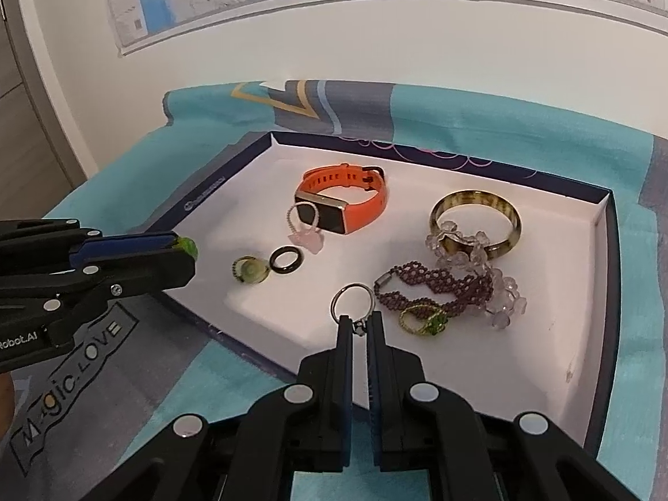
the orange watch located at (343, 218) measured width ... 5.2 centimetres.
